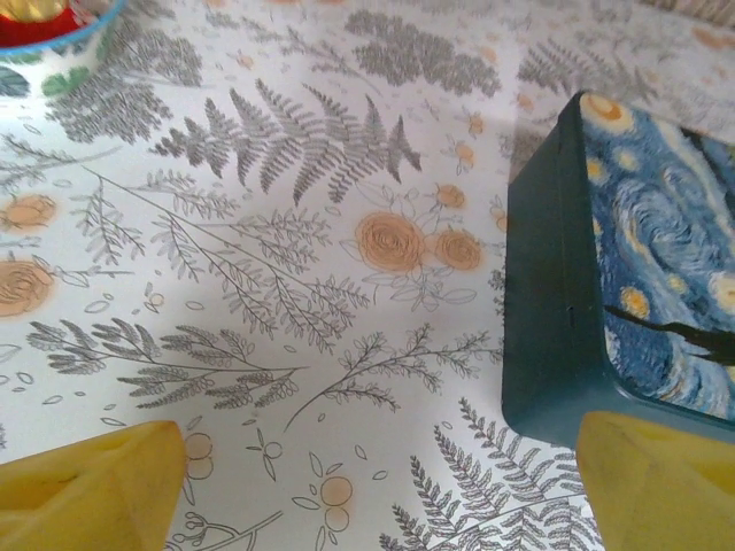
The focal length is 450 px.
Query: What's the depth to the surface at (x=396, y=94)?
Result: Around 0.316 metres
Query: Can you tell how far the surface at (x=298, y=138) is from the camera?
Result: Around 0.271 metres
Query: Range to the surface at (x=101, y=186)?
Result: Around 0.221 metres
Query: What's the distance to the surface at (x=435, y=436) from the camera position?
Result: Around 0.202 metres
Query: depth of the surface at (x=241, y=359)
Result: Around 0.196 metres
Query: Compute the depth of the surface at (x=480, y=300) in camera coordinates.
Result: Around 0.246 metres
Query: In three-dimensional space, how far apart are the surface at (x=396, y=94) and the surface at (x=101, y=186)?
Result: Around 0.198 metres
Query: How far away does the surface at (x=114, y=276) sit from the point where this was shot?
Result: Around 0.200 metres
